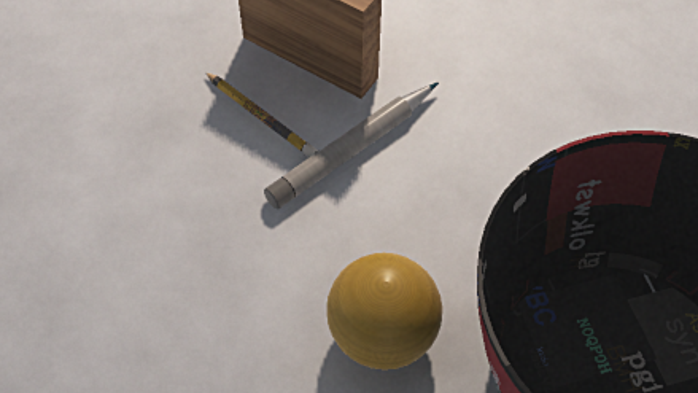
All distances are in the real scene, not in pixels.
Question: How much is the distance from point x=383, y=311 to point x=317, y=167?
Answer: 139 mm

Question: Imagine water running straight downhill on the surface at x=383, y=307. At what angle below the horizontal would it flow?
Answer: 23 deg

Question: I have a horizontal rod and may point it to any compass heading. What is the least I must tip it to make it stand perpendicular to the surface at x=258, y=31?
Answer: 0 deg

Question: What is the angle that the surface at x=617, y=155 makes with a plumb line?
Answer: 8 deg

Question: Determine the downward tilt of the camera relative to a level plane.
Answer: 58 deg

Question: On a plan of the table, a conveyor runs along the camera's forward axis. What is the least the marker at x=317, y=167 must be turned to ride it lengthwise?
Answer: 49 deg

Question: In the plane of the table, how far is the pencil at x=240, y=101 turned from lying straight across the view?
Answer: 42 deg

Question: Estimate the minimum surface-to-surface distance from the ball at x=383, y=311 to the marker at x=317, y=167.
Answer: 76 mm

